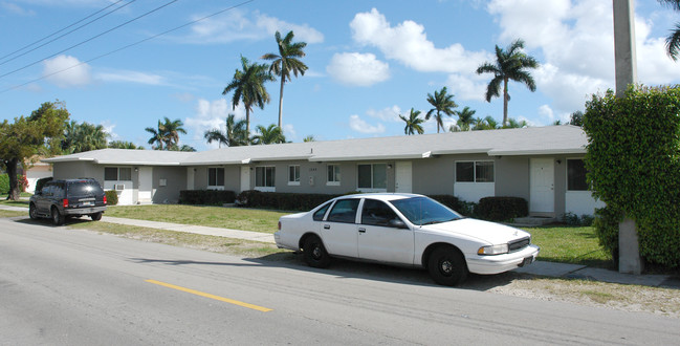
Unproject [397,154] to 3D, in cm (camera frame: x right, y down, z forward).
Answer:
(252, -80, 2108)

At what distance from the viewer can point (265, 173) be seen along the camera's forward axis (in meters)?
28.6

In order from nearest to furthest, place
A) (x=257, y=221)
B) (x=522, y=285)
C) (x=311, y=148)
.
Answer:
(x=522, y=285)
(x=257, y=221)
(x=311, y=148)

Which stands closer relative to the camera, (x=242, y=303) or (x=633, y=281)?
(x=242, y=303)

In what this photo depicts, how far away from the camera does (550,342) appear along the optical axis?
5.12m

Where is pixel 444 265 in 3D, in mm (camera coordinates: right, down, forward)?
(1739, 1539, 8016)

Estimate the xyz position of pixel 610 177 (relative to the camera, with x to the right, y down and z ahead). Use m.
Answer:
(4.88, 0.09, 8.71)

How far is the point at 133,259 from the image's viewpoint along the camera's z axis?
1084cm

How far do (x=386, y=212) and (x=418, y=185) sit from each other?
505 inches

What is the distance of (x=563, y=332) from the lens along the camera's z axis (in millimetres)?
5457

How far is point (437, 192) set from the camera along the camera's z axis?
818 inches

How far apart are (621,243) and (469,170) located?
1130 centimetres

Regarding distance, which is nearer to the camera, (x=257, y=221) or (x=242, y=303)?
(x=242, y=303)

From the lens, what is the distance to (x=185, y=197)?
105 feet

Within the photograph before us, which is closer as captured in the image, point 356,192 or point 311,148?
point 356,192

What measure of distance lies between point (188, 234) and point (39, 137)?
2297 cm

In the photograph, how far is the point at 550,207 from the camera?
57.9 ft

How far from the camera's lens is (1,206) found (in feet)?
97.9

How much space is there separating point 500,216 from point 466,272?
35.2 feet

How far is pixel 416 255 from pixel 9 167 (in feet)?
112

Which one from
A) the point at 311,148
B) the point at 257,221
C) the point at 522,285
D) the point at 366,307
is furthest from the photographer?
the point at 311,148

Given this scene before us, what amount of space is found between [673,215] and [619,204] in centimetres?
80

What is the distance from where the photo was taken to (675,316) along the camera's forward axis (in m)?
6.20
